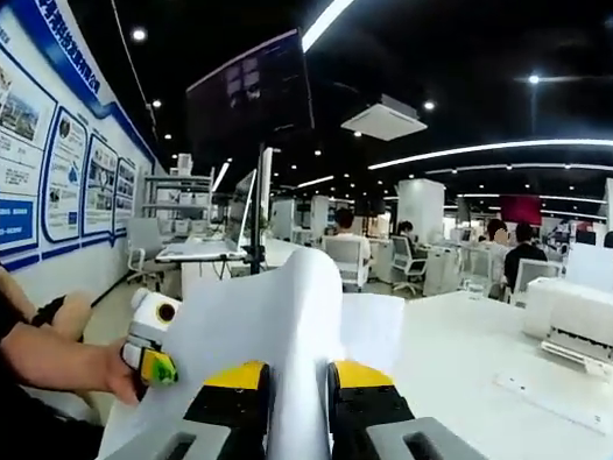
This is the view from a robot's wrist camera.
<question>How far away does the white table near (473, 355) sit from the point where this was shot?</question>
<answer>0.37 metres</answer>
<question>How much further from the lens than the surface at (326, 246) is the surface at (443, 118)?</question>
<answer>0.46 metres</answer>
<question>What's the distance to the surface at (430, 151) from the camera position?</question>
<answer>4.09 metres</answer>
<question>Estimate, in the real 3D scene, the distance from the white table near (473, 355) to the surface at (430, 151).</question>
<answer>4.58 metres</answer>
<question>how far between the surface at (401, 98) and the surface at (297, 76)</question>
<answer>2.84 metres</answer>
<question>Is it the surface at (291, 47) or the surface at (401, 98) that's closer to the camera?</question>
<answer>The surface at (291, 47)</answer>
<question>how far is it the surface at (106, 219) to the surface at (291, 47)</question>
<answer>3.08 metres</answer>
